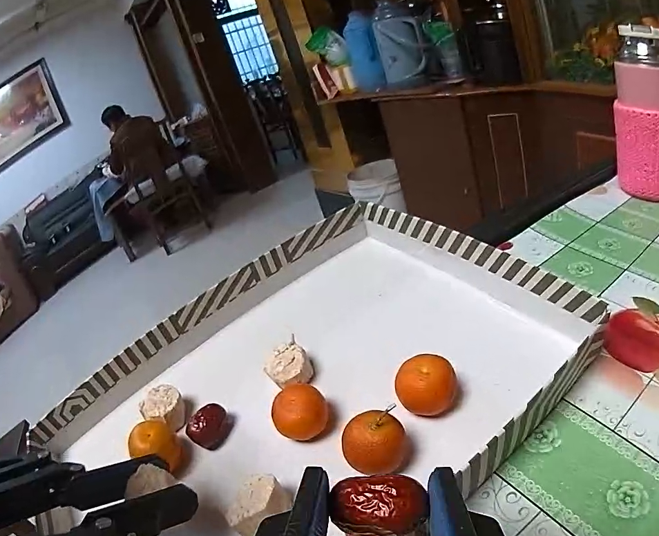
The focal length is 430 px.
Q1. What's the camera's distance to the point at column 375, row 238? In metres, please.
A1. 0.366 m

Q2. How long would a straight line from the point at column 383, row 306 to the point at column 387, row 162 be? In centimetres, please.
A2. 187.8 cm

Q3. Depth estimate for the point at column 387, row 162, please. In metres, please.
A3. 2.073 m

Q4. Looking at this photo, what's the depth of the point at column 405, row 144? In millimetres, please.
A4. 1620 mm

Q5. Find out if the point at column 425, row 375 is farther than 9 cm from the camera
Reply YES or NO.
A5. YES

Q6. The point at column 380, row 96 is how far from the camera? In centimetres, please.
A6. 155.6 cm

